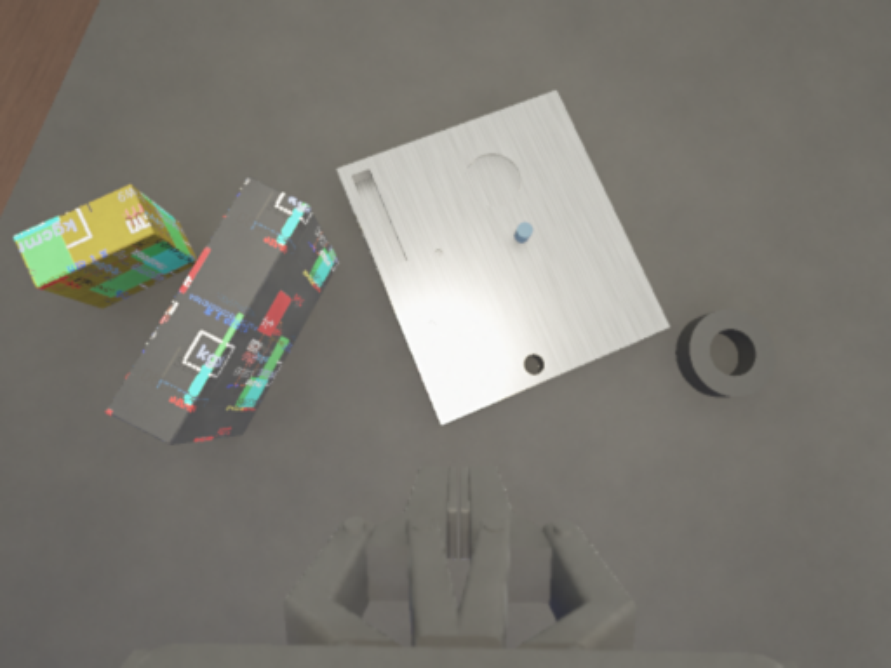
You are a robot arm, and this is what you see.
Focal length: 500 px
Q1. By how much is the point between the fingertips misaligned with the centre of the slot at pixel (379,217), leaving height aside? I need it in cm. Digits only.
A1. 15.7

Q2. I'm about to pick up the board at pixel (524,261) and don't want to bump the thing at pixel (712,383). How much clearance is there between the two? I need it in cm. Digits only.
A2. 1.4

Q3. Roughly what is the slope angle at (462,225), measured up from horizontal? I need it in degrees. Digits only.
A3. 0

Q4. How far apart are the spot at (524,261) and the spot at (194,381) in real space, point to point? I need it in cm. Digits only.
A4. 21.4

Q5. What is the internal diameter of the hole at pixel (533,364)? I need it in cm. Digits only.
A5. 1.5

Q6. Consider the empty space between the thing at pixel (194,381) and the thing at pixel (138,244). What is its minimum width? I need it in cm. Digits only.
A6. 5.0

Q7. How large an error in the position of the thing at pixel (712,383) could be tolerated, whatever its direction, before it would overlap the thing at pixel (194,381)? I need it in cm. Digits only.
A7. 24.4

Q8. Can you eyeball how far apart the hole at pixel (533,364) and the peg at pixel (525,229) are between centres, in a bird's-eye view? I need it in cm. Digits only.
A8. 8.9

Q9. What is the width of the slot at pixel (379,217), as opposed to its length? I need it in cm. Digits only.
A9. 1.4

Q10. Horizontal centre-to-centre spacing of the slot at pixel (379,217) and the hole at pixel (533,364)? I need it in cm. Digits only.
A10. 14.4

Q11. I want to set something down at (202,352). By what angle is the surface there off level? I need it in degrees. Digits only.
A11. 0

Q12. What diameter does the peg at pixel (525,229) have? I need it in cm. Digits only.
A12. 1.1

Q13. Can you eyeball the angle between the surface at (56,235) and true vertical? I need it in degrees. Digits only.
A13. 90

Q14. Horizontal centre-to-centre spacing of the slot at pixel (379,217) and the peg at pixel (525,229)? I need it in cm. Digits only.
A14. 9.8

